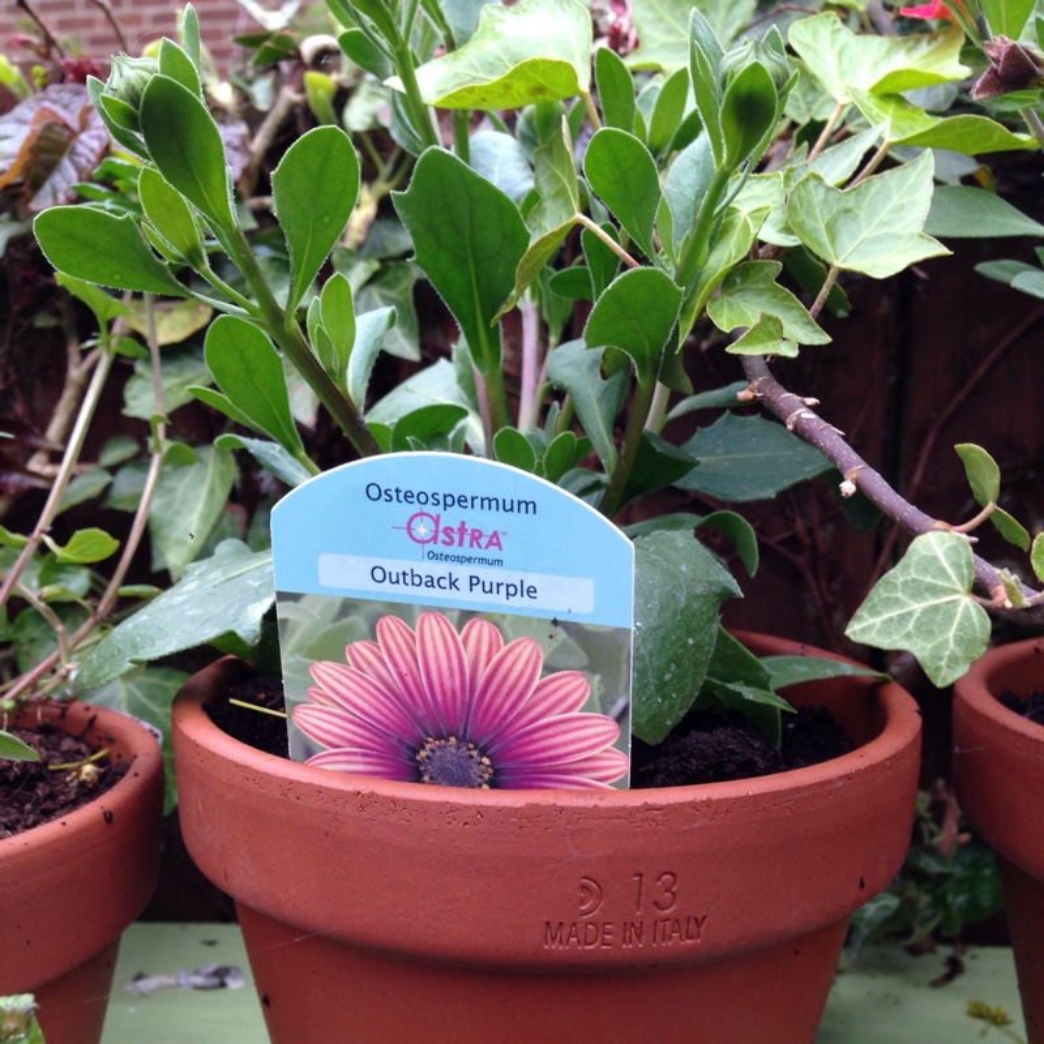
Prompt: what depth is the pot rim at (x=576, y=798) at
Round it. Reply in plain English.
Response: The pot rim at (x=576, y=798) lies at roughly 27 centimeters from the camera.

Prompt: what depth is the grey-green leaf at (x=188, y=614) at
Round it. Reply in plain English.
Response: The grey-green leaf at (x=188, y=614) lies at roughly 31 centimeters from the camera.

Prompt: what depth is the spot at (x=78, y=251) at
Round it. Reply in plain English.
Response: The spot at (x=78, y=251) lies at roughly 29 centimeters from the camera.

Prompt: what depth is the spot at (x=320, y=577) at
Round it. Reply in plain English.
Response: The spot at (x=320, y=577) lies at roughly 30 centimeters from the camera.

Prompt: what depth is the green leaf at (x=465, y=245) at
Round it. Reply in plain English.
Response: The green leaf at (x=465, y=245) lies at roughly 30 centimeters from the camera.

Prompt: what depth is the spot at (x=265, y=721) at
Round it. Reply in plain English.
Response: The spot at (x=265, y=721) lies at roughly 33 centimeters from the camera.

